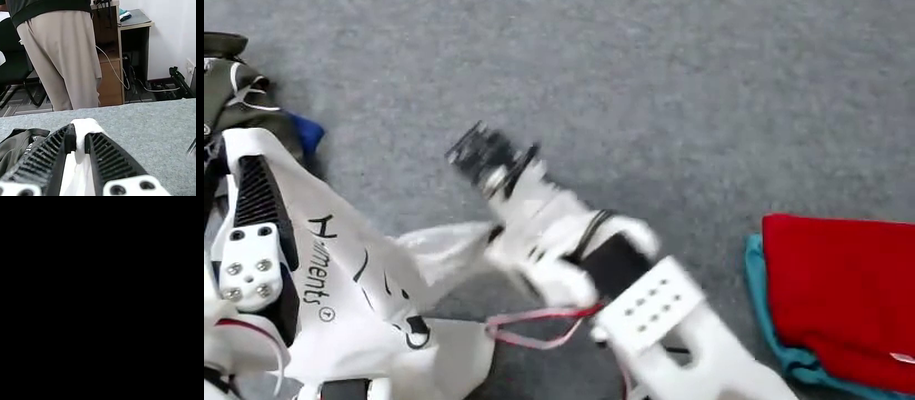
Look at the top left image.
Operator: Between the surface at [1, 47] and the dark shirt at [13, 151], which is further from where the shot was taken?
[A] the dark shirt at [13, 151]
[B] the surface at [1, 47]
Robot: [B] the surface at [1, 47]
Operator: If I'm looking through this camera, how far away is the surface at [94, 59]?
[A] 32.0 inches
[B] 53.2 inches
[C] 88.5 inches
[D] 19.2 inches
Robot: [A] 32.0 inches
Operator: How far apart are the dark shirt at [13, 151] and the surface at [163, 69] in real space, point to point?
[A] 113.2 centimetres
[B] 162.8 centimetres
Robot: [B] 162.8 centimetres
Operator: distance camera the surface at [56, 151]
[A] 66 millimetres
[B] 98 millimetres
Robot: [B] 98 millimetres
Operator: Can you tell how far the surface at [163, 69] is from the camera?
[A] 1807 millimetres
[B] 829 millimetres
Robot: [A] 1807 millimetres
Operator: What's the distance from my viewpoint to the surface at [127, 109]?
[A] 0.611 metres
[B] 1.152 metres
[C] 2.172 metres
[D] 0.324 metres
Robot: [A] 0.611 metres
